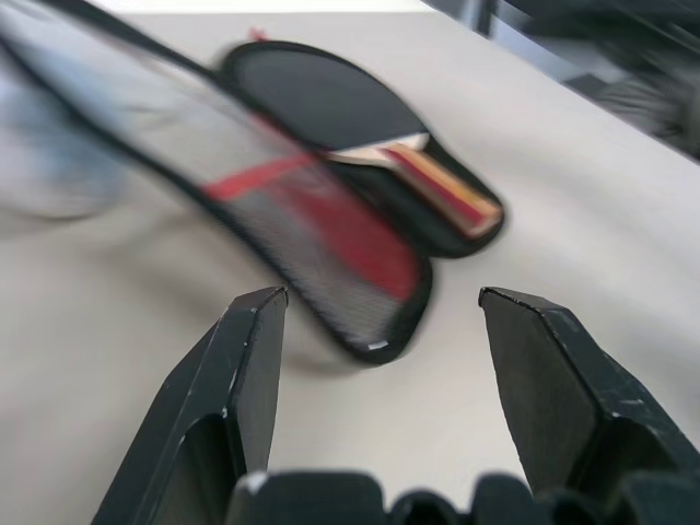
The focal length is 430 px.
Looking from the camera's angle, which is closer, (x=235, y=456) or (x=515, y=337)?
(x=235, y=456)

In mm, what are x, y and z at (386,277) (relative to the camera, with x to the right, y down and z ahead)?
(19, 7, 229)

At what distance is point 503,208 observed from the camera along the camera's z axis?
0.328 meters

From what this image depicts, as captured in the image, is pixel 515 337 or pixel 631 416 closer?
pixel 631 416

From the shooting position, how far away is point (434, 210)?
0.296m

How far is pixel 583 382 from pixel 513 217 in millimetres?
305

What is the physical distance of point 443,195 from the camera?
0.303 m

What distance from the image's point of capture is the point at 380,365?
208 millimetres

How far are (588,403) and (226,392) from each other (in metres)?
0.053

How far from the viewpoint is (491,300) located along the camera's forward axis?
4.06 inches

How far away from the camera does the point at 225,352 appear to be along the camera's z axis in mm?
69

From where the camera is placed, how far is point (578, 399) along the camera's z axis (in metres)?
0.065

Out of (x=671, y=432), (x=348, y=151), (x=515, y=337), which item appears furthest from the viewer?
(x=348, y=151)

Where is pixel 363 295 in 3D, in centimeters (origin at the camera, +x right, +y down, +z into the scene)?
(0.6, 1.6, 21.2)

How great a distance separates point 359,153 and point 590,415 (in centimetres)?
26.2

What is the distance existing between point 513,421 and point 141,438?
6.8 cm

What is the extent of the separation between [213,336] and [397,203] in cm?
22.7

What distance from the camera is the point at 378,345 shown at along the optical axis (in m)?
0.191

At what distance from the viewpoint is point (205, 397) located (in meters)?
0.062

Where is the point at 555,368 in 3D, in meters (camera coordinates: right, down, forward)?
(0.034, 0.017, 0.071)

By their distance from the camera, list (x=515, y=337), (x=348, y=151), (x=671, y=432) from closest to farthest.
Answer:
(x=671, y=432)
(x=515, y=337)
(x=348, y=151)

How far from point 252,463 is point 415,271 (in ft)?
0.599
